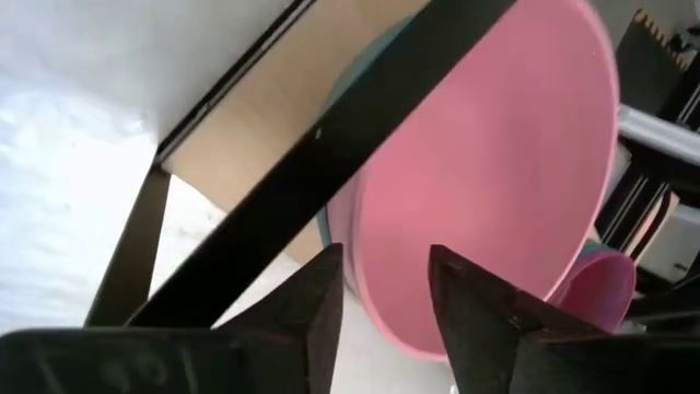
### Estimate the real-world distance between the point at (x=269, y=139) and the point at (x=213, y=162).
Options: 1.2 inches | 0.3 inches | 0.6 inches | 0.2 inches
1.2 inches

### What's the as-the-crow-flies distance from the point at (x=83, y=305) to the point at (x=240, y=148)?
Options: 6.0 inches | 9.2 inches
6.0 inches

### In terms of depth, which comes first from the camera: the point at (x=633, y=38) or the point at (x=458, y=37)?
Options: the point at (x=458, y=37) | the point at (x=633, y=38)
the point at (x=458, y=37)

